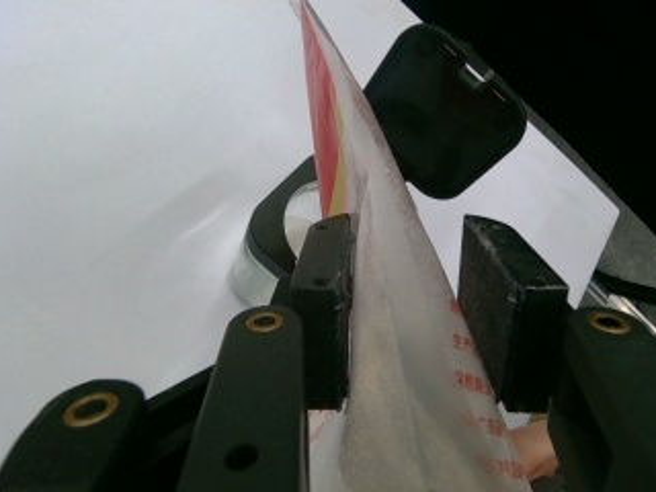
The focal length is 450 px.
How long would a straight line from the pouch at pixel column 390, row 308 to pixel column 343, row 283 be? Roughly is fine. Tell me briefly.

Roughly 1 cm.

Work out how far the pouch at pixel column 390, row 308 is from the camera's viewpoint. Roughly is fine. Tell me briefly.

Close to 8 cm.

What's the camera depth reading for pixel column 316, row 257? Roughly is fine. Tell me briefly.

9 cm or so.

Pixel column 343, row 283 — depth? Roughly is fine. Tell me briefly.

About 8 cm from the camera.

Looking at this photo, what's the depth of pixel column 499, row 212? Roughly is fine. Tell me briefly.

About 37 cm from the camera.

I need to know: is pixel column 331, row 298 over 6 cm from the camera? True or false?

true

